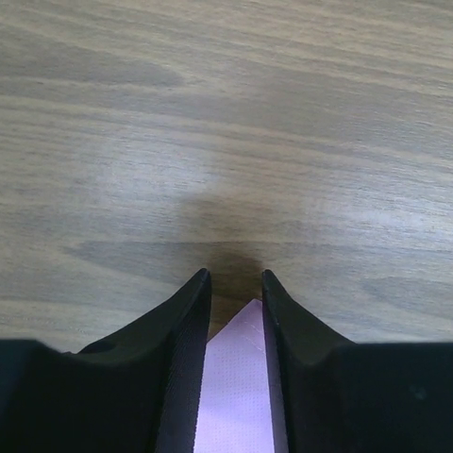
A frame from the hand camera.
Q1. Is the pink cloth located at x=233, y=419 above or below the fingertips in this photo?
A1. Below

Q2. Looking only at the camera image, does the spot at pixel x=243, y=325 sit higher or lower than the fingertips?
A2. Lower

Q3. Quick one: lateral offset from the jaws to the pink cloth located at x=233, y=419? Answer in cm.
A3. Left: 0.1 centimetres

